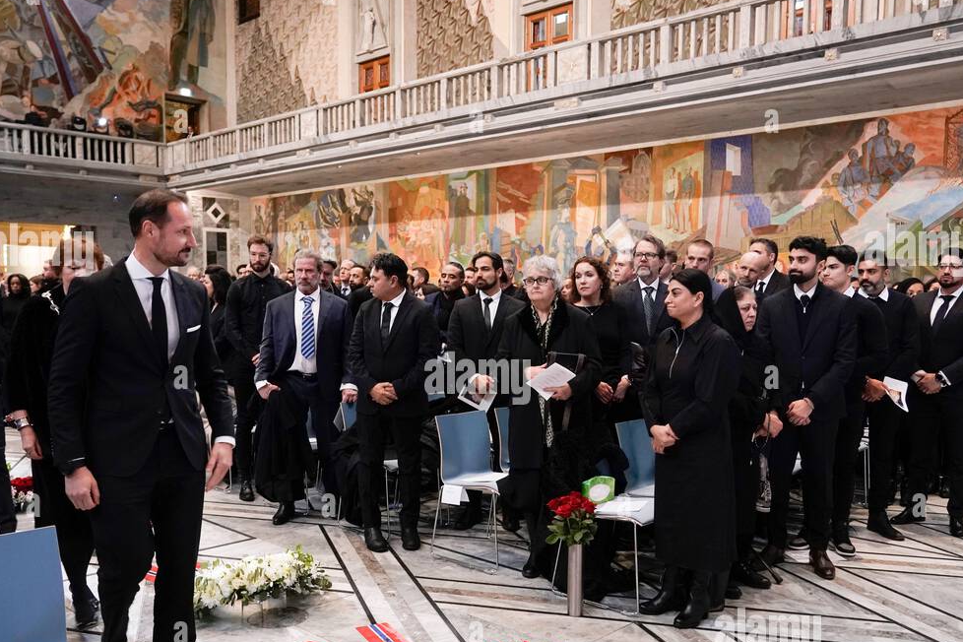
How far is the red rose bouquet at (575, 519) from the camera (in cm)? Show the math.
Edge pixels: (571, 491), (571, 546)
Actual span ~ 27.0 cm
Span in the image = 546 - 491 = 55 px
Focal length ~ 890 px
Depth = focal length * actual span / span in the image = 890 * 27.0 / 55 = 436.9 cm
